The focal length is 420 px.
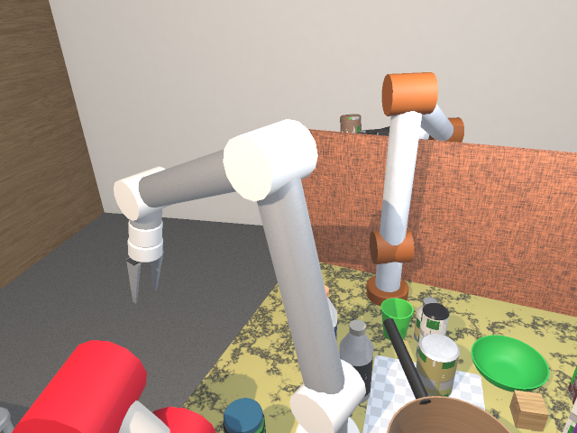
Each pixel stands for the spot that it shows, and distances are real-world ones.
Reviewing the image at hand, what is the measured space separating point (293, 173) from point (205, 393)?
55.5cm

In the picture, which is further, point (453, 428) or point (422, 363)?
point (422, 363)

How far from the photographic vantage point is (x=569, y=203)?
3.037 ft

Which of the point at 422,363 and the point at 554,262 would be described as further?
the point at 554,262

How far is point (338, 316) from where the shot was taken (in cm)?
106.1

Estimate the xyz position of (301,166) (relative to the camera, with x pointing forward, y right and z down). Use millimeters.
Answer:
(555, 17, -66)

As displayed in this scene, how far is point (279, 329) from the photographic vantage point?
1025mm

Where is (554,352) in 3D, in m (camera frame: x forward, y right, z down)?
(0.932, 0.589, 0.300)

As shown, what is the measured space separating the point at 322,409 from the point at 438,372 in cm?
28.3

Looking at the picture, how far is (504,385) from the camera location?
80.8 centimetres

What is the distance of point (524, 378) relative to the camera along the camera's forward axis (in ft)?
2.84

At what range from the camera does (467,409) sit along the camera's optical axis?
2.279 feet

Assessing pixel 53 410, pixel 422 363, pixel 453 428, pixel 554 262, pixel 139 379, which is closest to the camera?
pixel 53 410

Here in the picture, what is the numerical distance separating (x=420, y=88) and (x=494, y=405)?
2.071ft

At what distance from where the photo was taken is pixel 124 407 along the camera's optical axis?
49.6cm

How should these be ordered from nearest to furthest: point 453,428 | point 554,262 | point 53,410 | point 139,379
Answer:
point 53,410 < point 139,379 < point 453,428 < point 554,262

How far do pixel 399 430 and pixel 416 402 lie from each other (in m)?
0.06

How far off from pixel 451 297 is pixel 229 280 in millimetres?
1792

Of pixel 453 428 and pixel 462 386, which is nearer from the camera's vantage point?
pixel 453 428

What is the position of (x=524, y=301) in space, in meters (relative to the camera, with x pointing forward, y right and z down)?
(1.067, 0.597, 0.216)

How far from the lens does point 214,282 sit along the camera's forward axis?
2.68 meters

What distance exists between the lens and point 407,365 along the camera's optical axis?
752 millimetres

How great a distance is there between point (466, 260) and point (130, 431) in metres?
0.88
